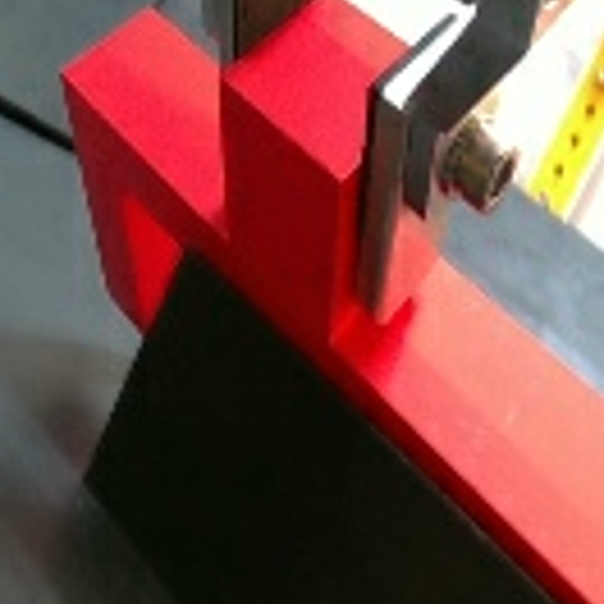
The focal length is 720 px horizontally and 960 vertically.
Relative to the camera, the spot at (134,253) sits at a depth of 20.2 cm.
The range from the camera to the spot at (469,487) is 13.0 cm.
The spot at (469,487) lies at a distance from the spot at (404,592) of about 1.9 cm.
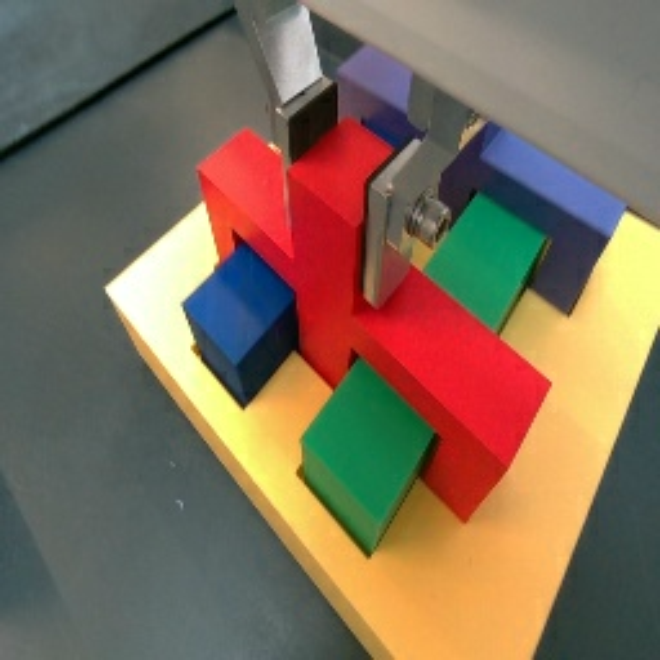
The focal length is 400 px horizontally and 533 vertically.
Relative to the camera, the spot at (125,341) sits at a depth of 26.9 cm.
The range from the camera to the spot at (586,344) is 19.8 cm.
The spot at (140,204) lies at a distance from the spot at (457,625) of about 31.1 cm.
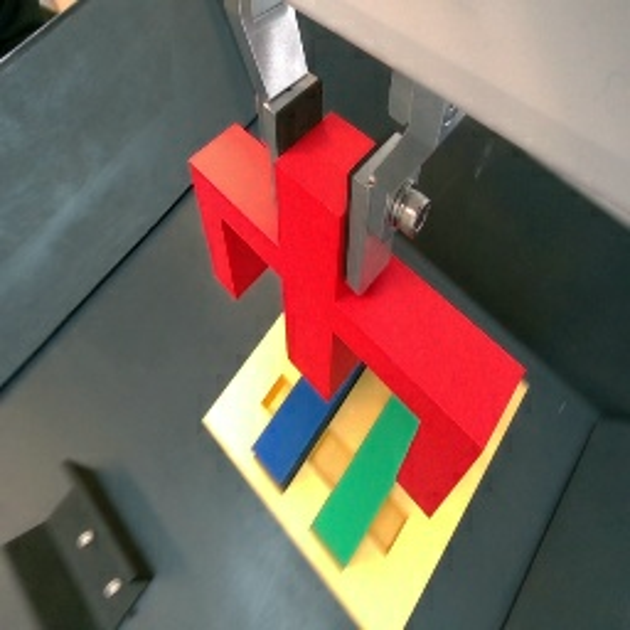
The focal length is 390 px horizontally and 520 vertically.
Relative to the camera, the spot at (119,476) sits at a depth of 42.8 cm.
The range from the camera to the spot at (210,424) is 38.5 cm.
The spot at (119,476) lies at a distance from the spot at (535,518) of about 44.7 cm.
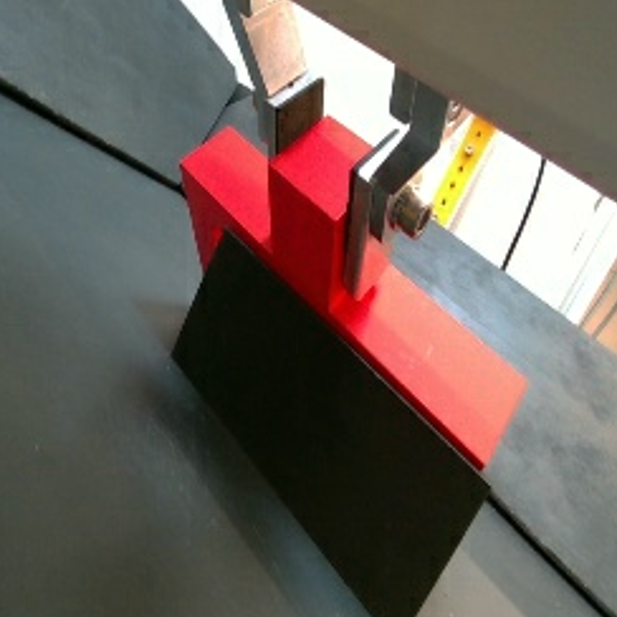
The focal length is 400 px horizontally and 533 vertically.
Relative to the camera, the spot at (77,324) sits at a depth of 14.3 cm.
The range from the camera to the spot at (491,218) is 79.9 cm.
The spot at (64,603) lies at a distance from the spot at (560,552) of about 34.2 cm.
